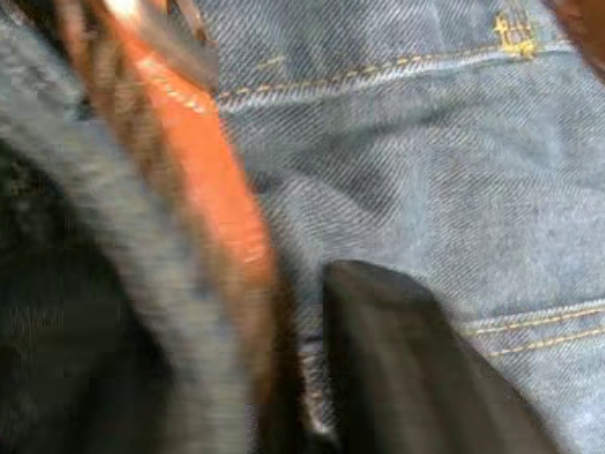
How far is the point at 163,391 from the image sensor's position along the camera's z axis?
0.060 meters

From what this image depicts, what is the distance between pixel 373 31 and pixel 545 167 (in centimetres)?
5.7

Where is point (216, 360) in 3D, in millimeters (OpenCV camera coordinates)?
(-9, 14, 64)

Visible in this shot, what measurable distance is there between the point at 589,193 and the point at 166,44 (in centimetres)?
13.3

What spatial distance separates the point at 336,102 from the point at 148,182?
0.235 feet

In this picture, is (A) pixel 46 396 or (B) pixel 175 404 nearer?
(B) pixel 175 404

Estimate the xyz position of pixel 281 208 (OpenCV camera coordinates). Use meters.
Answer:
(-0.004, -0.003, 0.113)

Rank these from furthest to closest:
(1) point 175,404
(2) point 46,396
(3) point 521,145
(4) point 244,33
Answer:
(3) point 521,145 > (4) point 244,33 > (2) point 46,396 > (1) point 175,404

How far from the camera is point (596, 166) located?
0.176m

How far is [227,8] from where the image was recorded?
0.124m

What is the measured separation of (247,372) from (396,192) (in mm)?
74

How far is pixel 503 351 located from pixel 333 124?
6.3 centimetres

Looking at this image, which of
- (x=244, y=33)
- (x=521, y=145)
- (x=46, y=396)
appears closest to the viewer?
(x=46, y=396)

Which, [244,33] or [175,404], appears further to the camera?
[244,33]

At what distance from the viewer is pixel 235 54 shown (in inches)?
4.80

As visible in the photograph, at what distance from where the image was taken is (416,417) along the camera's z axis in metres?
0.061

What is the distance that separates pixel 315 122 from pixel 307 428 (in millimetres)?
73

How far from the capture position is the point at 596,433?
16.2 centimetres

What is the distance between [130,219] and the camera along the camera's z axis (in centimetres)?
6.5

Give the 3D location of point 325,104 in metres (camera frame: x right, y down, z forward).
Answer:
(0.004, -0.024, 0.131)

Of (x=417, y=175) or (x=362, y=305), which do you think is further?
(x=417, y=175)

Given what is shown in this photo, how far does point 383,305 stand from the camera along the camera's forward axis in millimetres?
72

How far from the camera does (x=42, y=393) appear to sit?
0.084 m
